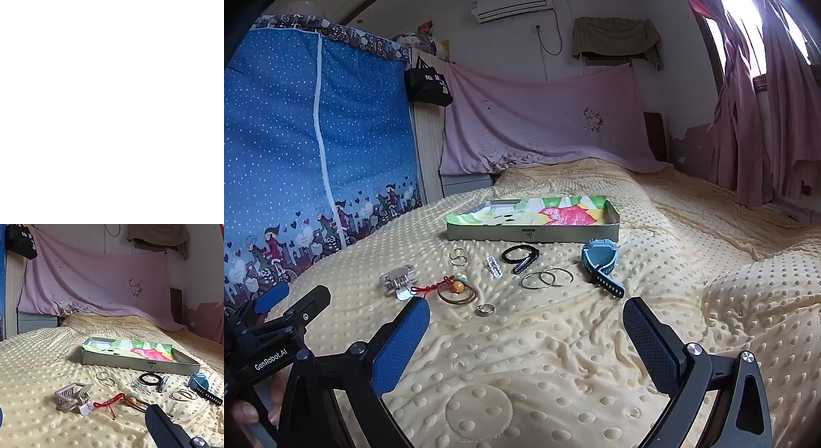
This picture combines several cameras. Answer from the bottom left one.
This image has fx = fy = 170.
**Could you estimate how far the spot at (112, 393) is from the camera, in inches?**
~12.5 in

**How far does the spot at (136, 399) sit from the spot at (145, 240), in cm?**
~202.4 cm

